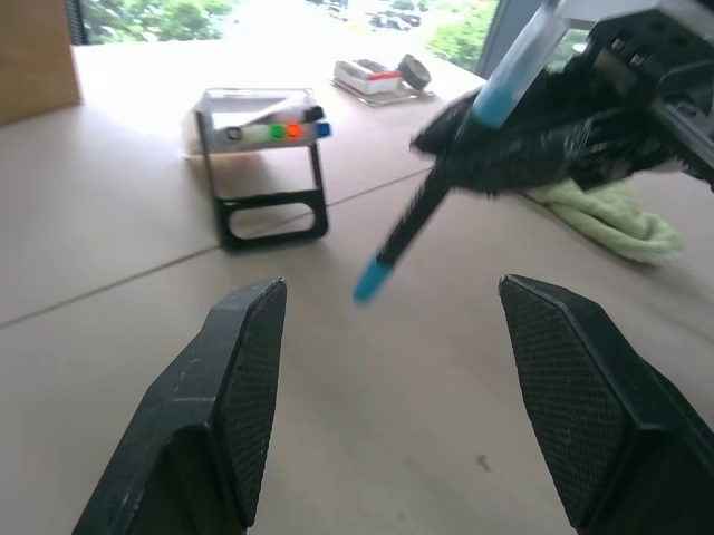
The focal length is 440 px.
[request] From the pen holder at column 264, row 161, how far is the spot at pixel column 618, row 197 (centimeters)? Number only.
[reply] 32
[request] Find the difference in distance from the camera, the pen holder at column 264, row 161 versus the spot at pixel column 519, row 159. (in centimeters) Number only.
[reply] 23
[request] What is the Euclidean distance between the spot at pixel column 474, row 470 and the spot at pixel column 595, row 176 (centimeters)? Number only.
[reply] 14
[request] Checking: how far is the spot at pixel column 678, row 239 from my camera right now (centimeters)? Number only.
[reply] 37
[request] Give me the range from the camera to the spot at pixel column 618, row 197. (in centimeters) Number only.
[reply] 40
